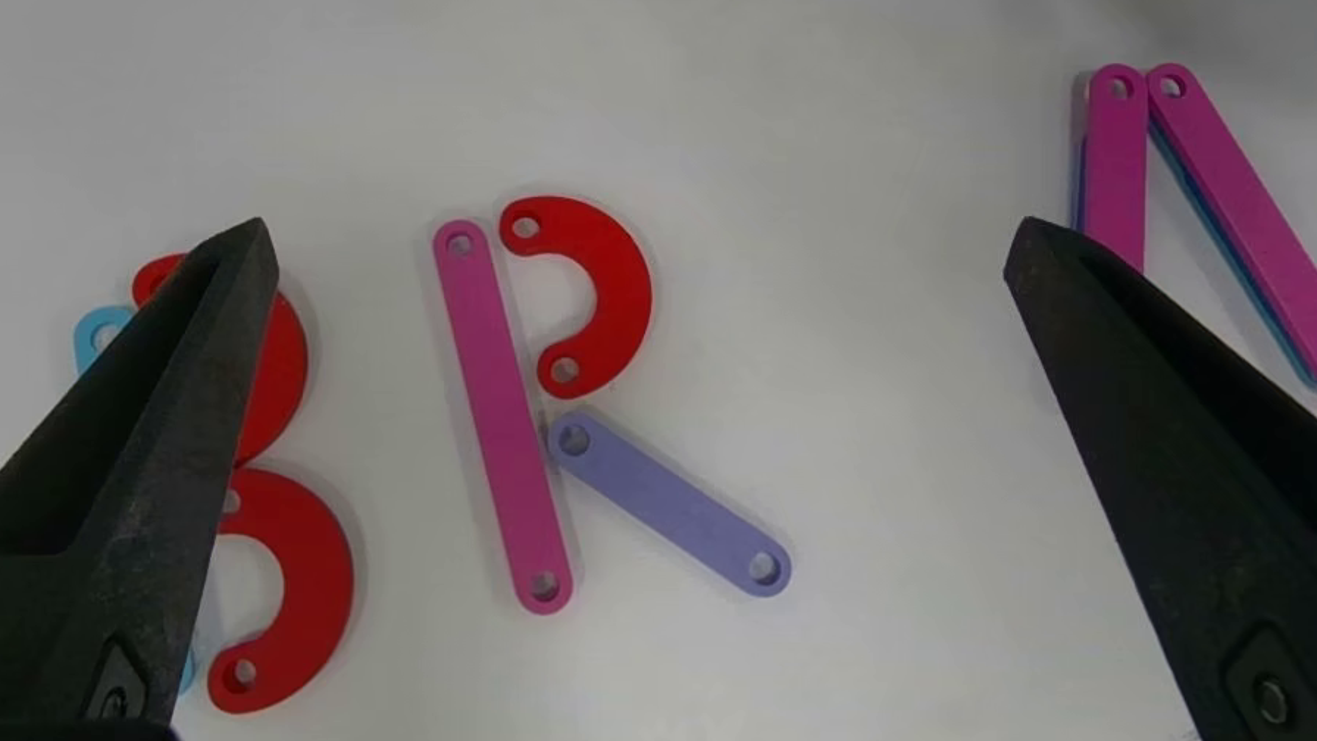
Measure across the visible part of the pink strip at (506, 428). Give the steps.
Real size ≈ 13.0 cm
Edge pixels: (457, 220), (550, 612)
Apparent size = sqrt((550 - 457)^2 + (612 - 220)^2) = 403 px
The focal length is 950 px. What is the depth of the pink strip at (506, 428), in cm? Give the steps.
Depth = focal length * real size / apparent size = 950 * 13.0 / 403 = 30.6 cm
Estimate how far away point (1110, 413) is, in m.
0.102
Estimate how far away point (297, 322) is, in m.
0.308
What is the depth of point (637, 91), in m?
0.342
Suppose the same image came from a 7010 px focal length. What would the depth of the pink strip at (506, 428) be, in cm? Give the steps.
Depth = focal length * real size / apparent size = 7010 * 13.0 / 403 = 226.1 cm
